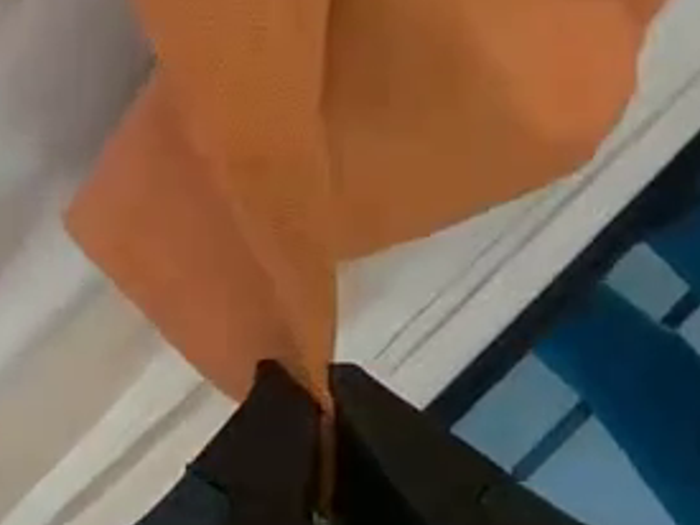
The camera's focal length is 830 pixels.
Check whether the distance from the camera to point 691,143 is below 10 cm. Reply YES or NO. NO
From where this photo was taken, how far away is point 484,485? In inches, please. 2.8 in
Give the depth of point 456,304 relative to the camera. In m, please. 0.269 m
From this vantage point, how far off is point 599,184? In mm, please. 275 mm
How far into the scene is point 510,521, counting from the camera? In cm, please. 6.6 cm
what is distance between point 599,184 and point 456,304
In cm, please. 5.9 cm
